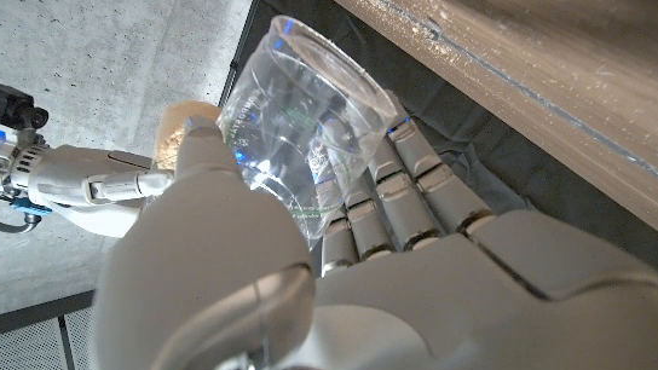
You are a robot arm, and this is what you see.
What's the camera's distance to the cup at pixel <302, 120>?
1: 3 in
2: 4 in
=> 2
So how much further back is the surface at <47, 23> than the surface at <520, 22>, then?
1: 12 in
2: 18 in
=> 2
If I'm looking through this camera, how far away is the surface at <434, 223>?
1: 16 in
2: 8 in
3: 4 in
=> 3
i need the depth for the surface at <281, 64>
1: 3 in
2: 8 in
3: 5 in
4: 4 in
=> 4
